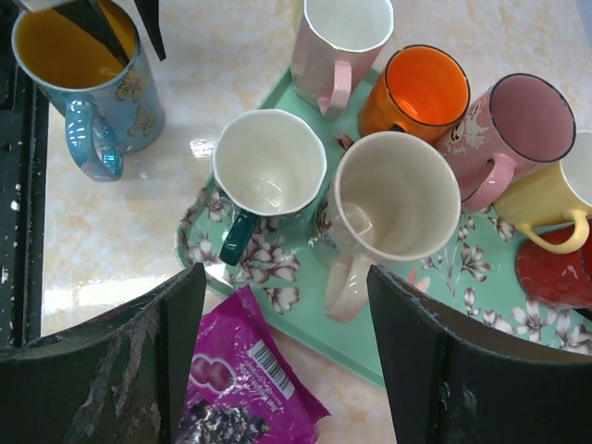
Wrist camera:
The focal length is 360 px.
[request] In which direction, left or right, would the green floral tray located at (469, 277) travel across the frame if it were taken away from the middle?
[reply] right
[request] Scanning upward from the bottom edge of the image, which of the pink mug located at (342, 37) or the cream mug located at (389, 208) do you hit first?
[reply] the cream mug
[request] If the gripper's lateral error is its position minus the pink mug located at (342, 37)'s, with leftward positive in the camera view, is that error positive or negative?
[reply] positive
[request] If someone wants the gripper to back off from the cream mug located at (389, 208), which way, left or right, should they move it in the camera's view?
[reply] left
